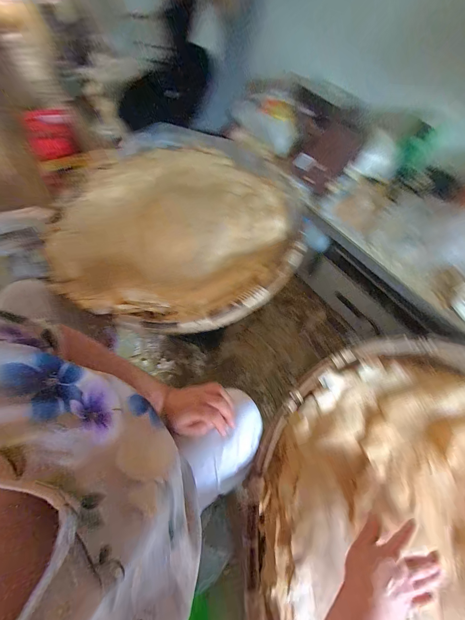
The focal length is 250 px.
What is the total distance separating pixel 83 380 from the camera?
0.265m

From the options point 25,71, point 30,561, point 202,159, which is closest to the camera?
point 30,561

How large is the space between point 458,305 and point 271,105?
79.4 centimetres

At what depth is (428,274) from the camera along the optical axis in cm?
62.9

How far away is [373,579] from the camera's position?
34.2cm

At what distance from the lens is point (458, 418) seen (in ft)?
1.673

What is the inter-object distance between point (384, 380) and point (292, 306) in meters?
0.566

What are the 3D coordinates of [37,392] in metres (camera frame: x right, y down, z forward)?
(-0.179, 0.076, 0.227)

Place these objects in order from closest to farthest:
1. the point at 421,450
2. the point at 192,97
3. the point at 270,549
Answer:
1. the point at 270,549
2. the point at 421,450
3. the point at 192,97

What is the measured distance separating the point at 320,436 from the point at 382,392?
170mm

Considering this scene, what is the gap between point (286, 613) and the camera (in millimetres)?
385

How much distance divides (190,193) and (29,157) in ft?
3.401

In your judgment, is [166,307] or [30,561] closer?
[30,561]

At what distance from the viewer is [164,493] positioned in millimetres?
273

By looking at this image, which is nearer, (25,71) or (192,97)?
(192,97)

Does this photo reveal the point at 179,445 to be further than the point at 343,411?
No

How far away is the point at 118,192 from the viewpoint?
0.690m

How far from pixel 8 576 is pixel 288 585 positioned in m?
0.434

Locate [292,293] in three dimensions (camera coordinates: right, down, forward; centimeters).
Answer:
(26.4, -7.4, 108.1)

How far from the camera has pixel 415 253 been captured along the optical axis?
625 mm

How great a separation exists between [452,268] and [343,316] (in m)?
0.396

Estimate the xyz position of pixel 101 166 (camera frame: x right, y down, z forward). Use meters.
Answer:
(-0.399, -0.436, 0.751)

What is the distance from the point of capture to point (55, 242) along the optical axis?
63.5cm
